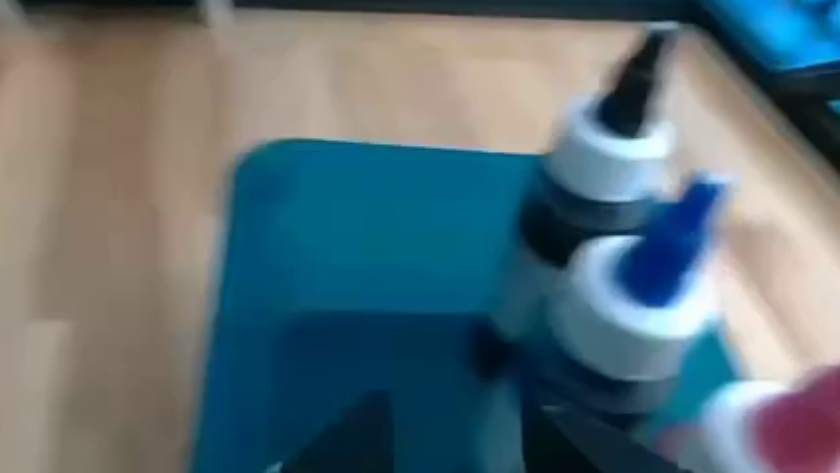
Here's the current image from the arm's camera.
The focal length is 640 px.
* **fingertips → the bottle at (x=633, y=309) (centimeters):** 3.7
